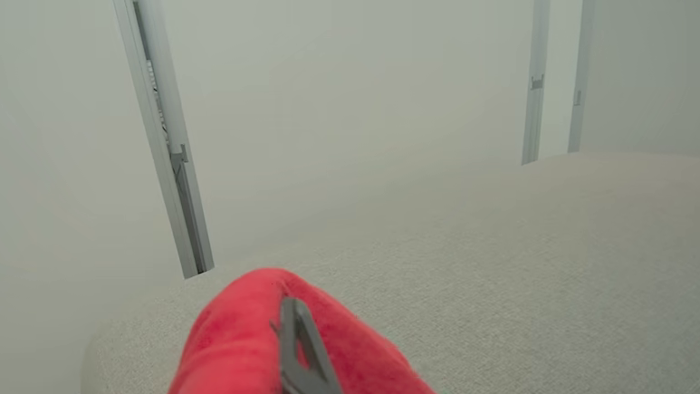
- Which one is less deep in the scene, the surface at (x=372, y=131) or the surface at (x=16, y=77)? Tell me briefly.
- The surface at (x=16, y=77) is closer.
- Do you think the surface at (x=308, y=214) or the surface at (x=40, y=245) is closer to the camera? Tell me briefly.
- That would be the surface at (x=40, y=245).
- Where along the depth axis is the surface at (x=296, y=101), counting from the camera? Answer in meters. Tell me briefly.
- 0.946 m from the camera.
